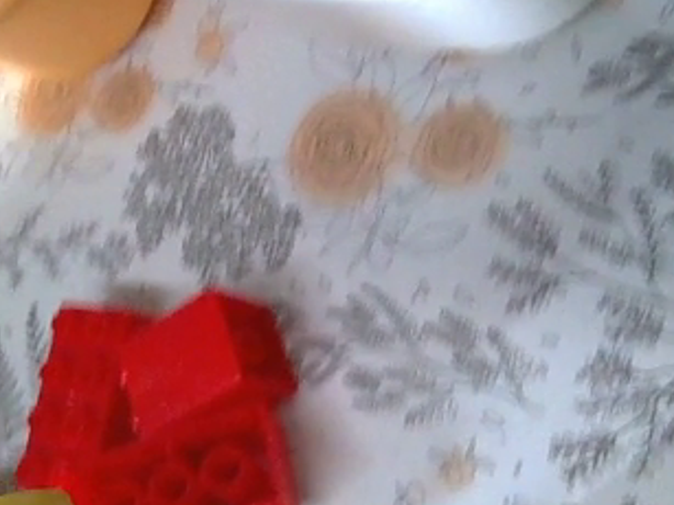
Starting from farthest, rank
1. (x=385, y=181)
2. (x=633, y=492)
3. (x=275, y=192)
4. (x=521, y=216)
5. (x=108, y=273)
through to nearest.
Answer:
(x=108, y=273)
(x=275, y=192)
(x=385, y=181)
(x=521, y=216)
(x=633, y=492)

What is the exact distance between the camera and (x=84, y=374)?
0.288 metres

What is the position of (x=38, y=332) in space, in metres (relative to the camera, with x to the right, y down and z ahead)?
(-0.112, 0.030, 0.333)

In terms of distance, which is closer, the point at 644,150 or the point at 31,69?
the point at 644,150

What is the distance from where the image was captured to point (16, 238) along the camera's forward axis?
1.159 ft

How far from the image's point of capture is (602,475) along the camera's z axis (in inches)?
8.75

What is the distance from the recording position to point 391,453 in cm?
25.2

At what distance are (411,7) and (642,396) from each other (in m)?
0.120

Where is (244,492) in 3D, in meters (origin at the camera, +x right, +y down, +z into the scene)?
(-0.026, 0.067, 0.247)

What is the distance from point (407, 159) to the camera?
0.275 meters

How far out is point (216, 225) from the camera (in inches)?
12.02

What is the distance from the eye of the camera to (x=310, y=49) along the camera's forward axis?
0.305 meters

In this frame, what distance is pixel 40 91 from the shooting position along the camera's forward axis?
371 millimetres

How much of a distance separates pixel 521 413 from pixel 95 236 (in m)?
0.179

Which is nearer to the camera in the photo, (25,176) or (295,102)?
(295,102)

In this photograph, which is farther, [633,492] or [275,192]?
[275,192]

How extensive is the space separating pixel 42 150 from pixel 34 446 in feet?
0.421

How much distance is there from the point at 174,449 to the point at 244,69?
13.9cm

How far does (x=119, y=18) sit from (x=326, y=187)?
11.6 cm

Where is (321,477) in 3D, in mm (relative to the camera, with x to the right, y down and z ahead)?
(-4, 67, 261)

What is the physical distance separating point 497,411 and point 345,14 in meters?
0.123

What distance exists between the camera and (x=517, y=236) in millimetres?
250

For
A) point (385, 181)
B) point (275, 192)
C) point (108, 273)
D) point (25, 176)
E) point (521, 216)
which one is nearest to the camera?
point (521, 216)
